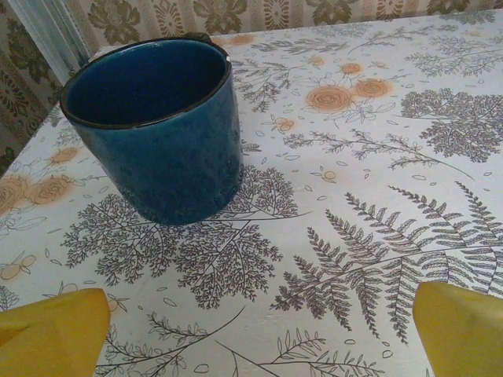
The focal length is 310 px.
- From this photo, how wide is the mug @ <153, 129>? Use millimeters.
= 80
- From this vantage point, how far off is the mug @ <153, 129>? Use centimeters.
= 13.7
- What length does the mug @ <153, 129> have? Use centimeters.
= 11.5
